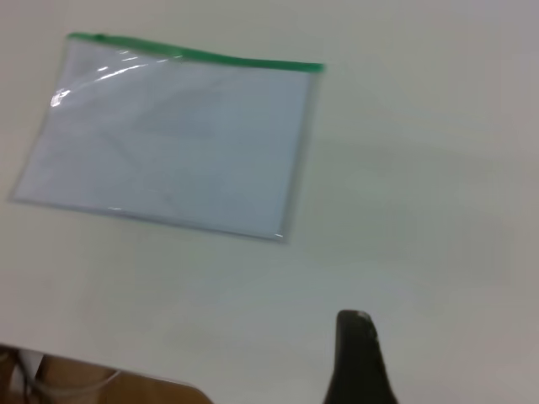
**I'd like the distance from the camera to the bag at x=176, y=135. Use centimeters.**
Roughly 59.3 cm

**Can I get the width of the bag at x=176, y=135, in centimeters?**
Roughly 31.4 cm

